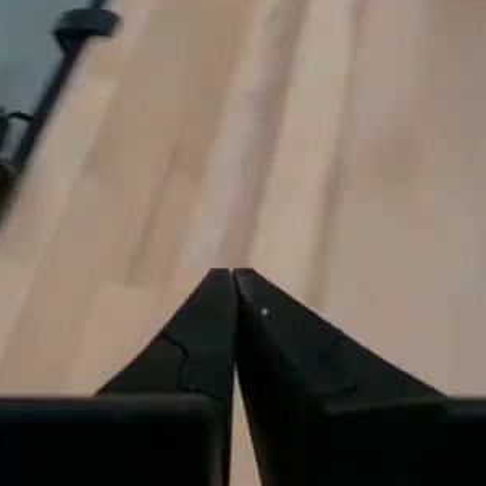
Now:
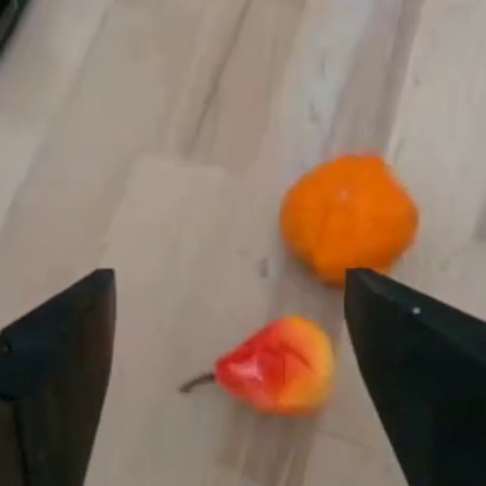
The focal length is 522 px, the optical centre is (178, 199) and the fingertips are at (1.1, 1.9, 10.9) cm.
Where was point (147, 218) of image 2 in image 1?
[107, 324]
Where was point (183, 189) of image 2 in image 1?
[127, 304]
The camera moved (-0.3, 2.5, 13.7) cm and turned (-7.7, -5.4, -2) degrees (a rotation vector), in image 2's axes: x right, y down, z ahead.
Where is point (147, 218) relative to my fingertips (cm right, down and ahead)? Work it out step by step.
In image 1: (107, 324)
Lens distortion: small
Without the rotation = (107, 324) rotated by (7.7, 5.4, 2) degrees = (155, 249)
Parallax in y = 249 − 218 = 31 px
Pixels from centre = 249 − 199 = 50 px
Depth = (focal length × move down − pixels from centre × move ahead) / parallax = (522 × 2.5 − 50 × 13.7) / 31 = (1305 − 685) / 31 = 620 / 31 = 20.0 cm
Right of the camera = (x − centre x) × depth / focal length = (147 − 178) × 20.0 / 522 = -1.2 cm
Down from the camera = (y − centre y) × depth / focal length = (218 − 199) × 20.0 / 522 = 0.7 cm
From the fingertips = (right, down, depth) − fingertips = (-1.2, 0.7, 20.0) − (1.1, 1.9, 10.9) = (-2.3, -1.2, 9.1) cm
Between the fingers? no
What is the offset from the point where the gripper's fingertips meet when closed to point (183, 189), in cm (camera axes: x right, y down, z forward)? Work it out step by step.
In image 1: (127, 304)
Lens distortion: small
Without the rotation = (127, 304) rotated by (7.7, 5.4, 2) degrees = (175, 231)
Parallax in y = 231 − 189 = 42 px
Pixels from centre = 231 − 199 = 32 px
Depth = (focal length × move down − pixels from centre × move ahead) / parallax = (522 × 2.5 − 32 × 13.7) / 42 = (1305 − 438.4) / 42 = 866.6 / 42 = 20.6 cm
Right of the camera = (x − centre x) × depth / focal length = (183 − 178) × 20.6 / 522 = 0.2 cm
Down from the camera = (y − centre y) × depth / focal length = (189 − 199) × 20.6 / 522 = -0.4 cm
From the fingertips = (right, down, depth) − fingertips = (0.2, -0.4, 20.6) − (1.1, 1.9, 10.9) = (-0.9, -2.3, 9.7) cm
Between the fingers? no
